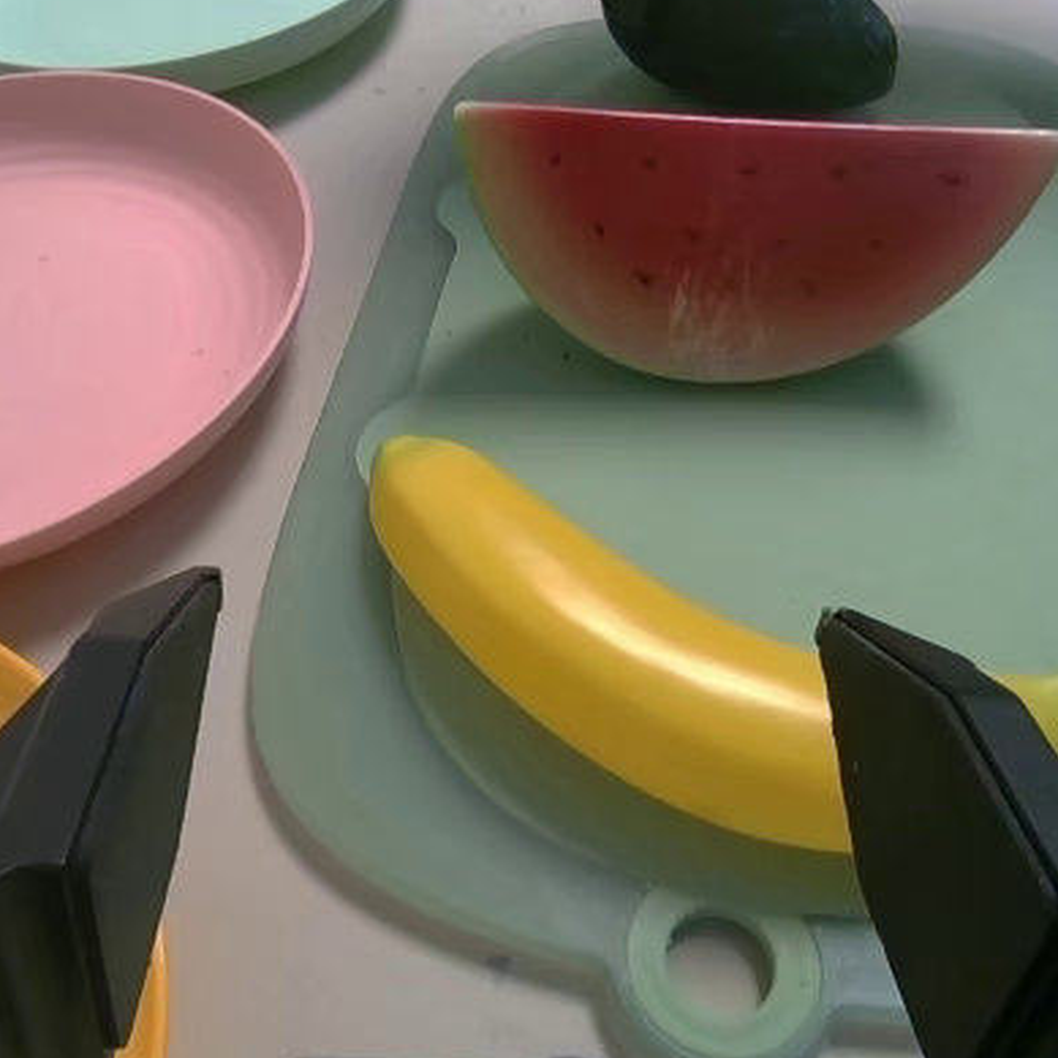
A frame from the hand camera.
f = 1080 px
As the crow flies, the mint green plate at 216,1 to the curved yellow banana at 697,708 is 356 millimetres.
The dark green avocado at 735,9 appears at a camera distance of 317 millimetres.
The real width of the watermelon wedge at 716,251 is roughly 61 millimetres.
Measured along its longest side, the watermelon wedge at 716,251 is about 114 millimetres.
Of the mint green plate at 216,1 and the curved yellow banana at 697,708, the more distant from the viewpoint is the mint green plate.
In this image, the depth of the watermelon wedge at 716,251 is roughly 250 millimetres.
